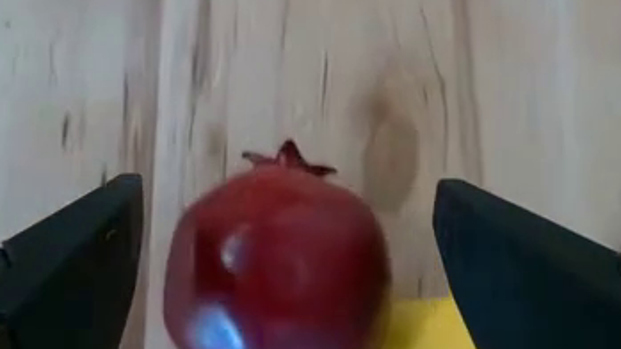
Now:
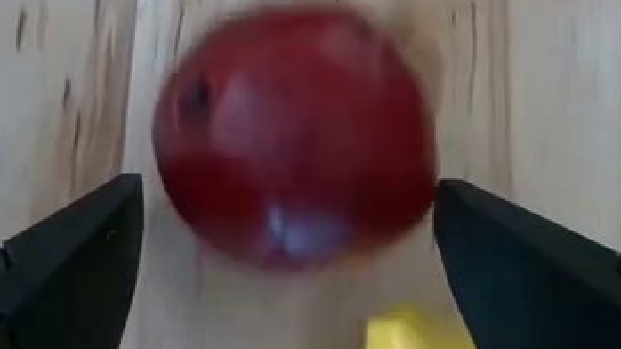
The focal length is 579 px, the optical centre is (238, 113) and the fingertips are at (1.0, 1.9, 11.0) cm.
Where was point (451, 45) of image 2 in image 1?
[424, 117]
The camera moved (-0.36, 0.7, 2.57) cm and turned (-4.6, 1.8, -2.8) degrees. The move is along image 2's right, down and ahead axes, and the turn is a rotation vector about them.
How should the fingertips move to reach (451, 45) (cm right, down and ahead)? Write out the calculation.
Match in image 1: (424, 117)
Lens distortion: small
With the camera's turn undone = (424, 117) rotated by (4.6, -1.8, 2.8) degrees = (405, 79)
Disparity in x = 405 − 451 = -46 px
Pixels from centre = 405 − 238 = 167 px
Depth = (focal length × move right − pixels from centre × move ahead) ÷ disparity = (579 × (-0.36) − 167 × 2.57) ÷ (-46) = (-208.44 − 429.19) ÷ (-46) = -637.63 ÷ (-46) = 13.9 cm
Right of the camera = (x − centre x) × depth ÷ focal length = (451 − 238) × 13.9 ÷ 579 = 5.1 cm
Down from the camera = (y − centre y) × depth ÷ focal length = (45 − 113) × 13.9 ÷ 579 = -1.6 cm
From the fingertips = (right, down, depth) − fingertips = (5.1, -1.6, 13.9) − (1.0, 1.9, 11.0) = (4.1, -3.5, 2.9) cm
Between the fingers? no
